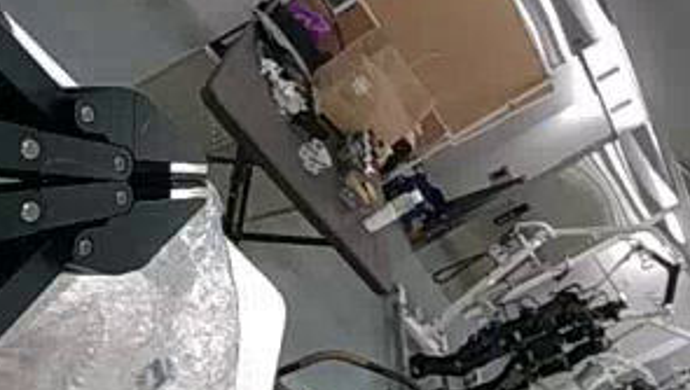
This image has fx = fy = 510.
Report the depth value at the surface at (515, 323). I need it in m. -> 2.81
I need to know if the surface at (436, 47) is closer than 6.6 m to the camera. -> Yes
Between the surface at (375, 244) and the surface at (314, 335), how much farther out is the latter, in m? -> 0.98
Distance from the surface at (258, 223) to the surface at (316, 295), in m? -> 0.56
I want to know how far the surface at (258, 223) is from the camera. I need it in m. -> 2.54
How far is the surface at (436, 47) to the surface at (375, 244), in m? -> 2.16
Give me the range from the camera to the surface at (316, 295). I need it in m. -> 2.81
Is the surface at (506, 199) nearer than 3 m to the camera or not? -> No
